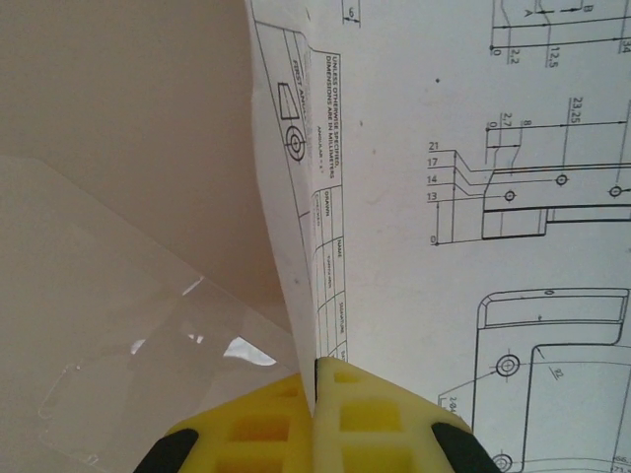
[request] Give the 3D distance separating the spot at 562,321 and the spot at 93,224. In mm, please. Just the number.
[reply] 148
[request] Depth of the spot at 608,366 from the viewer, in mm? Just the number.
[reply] 126
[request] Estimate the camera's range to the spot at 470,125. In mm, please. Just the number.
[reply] 109
